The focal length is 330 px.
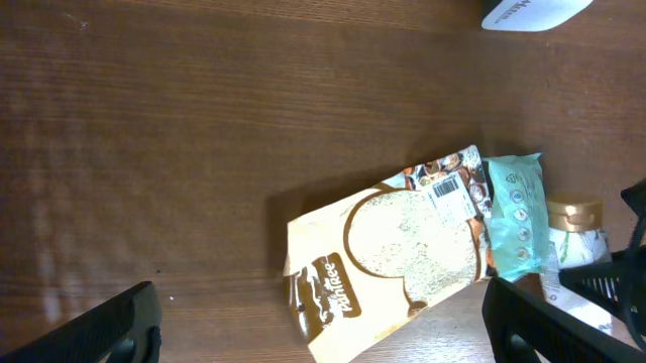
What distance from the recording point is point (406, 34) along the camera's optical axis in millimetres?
334

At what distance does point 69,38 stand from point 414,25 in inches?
12.76

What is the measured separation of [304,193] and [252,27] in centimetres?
16.6

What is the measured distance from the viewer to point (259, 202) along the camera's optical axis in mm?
320

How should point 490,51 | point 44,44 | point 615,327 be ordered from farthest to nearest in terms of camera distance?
point 615,327
point 490,51
point 44,44

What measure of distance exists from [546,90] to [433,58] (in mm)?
138

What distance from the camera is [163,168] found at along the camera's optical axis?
30.5cm

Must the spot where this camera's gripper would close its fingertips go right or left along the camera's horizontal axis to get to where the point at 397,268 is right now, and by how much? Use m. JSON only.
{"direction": "right", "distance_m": 0.073}

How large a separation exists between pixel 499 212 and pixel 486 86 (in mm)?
136

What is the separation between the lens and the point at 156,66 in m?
0.300

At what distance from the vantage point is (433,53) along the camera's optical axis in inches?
13.35

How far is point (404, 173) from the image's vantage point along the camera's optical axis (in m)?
0.334

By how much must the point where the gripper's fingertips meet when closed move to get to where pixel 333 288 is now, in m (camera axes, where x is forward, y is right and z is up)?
(0.216, 0.010, -0.067)

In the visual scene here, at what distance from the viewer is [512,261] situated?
1.020 ft

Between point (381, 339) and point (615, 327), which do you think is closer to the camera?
point (381, 339)

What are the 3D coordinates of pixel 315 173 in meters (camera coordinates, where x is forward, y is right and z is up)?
(0.327, -0.009, 0.008)

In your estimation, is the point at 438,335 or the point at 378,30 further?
the point at 438,335

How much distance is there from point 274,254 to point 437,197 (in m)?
0.174

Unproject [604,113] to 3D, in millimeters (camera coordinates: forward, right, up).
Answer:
(373, 322, 79)

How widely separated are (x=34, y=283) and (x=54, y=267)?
0.021m

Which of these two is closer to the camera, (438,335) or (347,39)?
(347,39)

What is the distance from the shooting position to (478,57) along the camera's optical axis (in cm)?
34.7

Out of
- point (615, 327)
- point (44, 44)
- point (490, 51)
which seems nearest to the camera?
point (44, 44)

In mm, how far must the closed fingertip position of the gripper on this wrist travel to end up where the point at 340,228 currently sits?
218

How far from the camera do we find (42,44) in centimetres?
28.5

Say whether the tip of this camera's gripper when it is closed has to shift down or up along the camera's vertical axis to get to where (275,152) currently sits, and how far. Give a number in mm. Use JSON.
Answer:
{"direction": "up", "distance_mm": 63}

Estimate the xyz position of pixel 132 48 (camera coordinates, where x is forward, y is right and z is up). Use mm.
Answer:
(296, -174, 122)
